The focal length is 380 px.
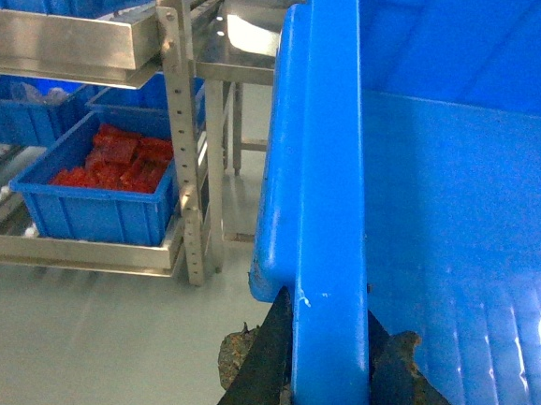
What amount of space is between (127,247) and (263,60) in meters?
0.56

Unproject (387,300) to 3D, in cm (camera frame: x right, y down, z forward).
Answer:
(7.3, 6.2, 23.4)

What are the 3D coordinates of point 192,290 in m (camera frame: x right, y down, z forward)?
(-0.260, 0.295, 1.261)

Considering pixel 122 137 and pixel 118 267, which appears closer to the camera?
pixel 118 267

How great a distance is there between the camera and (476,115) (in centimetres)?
30.6

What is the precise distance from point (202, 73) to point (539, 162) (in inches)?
27.40

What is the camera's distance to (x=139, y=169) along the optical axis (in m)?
1.15

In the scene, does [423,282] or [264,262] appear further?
[423,282]

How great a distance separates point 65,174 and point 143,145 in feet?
0.80

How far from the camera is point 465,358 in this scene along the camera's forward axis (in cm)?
22.6

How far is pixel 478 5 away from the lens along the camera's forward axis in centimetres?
22.4

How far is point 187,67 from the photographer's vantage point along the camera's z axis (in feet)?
2.56

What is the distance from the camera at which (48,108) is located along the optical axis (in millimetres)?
1256

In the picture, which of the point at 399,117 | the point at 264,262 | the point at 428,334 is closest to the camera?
the point at 264,262

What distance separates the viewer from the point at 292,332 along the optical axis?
2.86 inches

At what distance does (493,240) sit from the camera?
262mm

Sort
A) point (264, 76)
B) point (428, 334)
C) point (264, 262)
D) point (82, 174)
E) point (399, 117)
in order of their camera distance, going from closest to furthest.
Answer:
point (264, 262)
point (428, 334)
point (399, 117)
point (264, 76)
point (82, 174)

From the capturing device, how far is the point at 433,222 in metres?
0.27

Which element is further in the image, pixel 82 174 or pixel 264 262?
pixel 82 174

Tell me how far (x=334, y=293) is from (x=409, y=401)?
0.02 m

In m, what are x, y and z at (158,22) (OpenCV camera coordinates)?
(-0.203, -0.328, 0.703)

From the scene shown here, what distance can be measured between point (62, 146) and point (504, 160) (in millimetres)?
1115
